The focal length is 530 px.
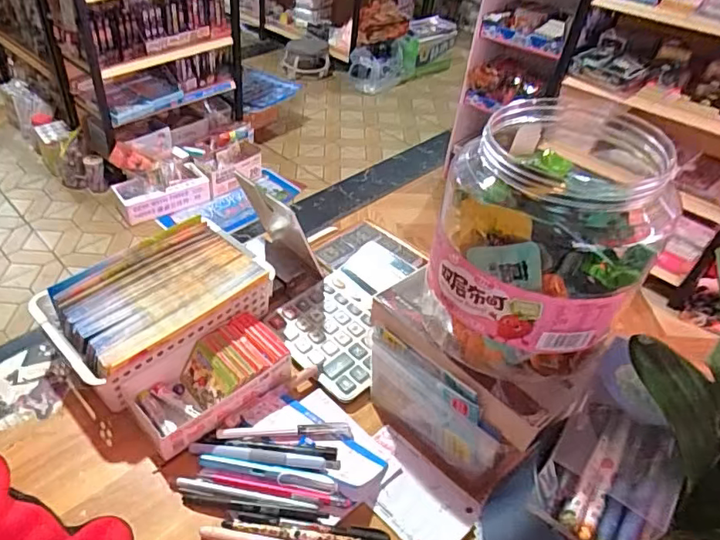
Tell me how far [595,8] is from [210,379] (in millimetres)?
1643

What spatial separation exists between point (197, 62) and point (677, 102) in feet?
5.543

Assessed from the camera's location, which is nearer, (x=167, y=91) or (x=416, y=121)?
(x=167, y=91)

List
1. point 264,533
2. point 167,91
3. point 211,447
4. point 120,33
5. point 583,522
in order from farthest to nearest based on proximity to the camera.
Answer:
point 167,91 → point 120,33 → point 211,447 → point 264,533 → point 583,522

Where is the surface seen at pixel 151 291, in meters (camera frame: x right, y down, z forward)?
(-0.241, 0.026, 0.582)

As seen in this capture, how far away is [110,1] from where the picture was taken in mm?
1818

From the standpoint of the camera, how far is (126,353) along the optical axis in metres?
0.506

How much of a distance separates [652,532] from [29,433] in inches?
21.85

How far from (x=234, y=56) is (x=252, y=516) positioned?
2244 millimetres

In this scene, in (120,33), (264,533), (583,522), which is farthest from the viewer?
(120,33)

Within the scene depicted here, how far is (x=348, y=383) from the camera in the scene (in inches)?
23.19

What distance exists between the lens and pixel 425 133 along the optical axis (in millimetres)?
2676

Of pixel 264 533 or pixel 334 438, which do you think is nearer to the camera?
pixel 264 533

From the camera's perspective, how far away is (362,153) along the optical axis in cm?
272.5

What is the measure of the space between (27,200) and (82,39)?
0.700 m

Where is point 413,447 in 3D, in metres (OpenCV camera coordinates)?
(0.052, 0.184, 0.553)

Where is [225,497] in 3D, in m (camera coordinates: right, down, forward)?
(-0.129, 0.219, 0.485)

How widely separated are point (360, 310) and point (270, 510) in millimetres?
269

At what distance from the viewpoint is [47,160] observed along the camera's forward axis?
223.4cm

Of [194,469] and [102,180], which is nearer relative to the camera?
[194,469]

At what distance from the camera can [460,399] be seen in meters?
0.467

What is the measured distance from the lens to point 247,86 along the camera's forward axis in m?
2.565

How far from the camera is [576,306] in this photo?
38.0cm
